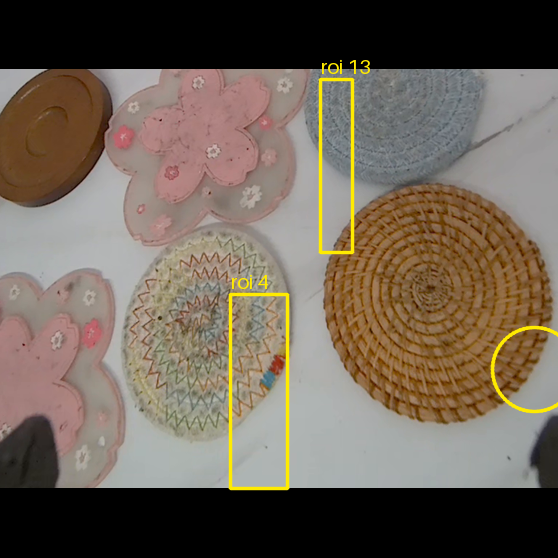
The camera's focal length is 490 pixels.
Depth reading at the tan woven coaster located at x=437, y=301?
24.3 cm

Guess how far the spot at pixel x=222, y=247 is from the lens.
29.2 cm

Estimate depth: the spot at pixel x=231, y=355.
27.7 cm

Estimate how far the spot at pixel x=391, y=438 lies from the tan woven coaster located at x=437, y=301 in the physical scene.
6.3 cm

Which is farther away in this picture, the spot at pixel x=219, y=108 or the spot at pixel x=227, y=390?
the spot at pixel x=219, y=108

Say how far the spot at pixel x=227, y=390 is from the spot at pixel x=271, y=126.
14.7 cm

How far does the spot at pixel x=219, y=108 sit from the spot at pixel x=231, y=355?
15.1 cm

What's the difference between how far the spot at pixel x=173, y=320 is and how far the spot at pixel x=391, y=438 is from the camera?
4.9 cm

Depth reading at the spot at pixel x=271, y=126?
29.9 cm

